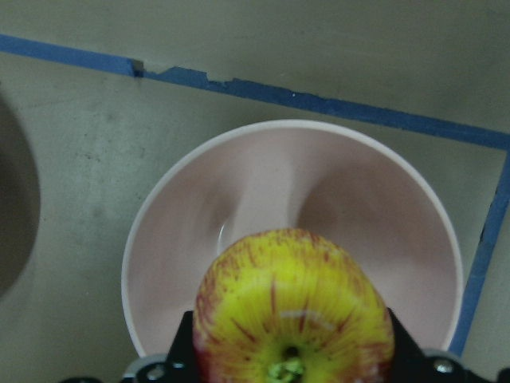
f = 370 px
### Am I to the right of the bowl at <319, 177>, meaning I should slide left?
No.

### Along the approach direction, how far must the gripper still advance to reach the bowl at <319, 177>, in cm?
5.6

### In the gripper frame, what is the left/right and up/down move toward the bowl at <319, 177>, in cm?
2.3 to the right and 6.1 up

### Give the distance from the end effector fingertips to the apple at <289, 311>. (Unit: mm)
47

